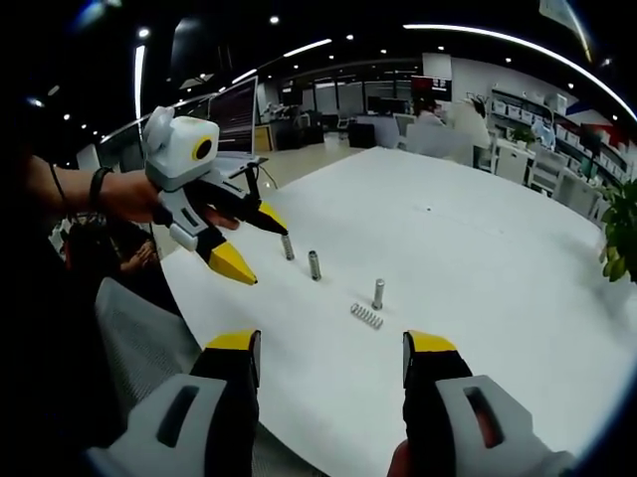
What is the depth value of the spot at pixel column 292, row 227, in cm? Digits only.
51.2

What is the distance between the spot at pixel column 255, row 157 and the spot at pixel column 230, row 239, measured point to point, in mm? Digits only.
243

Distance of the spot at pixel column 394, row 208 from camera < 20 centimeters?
no

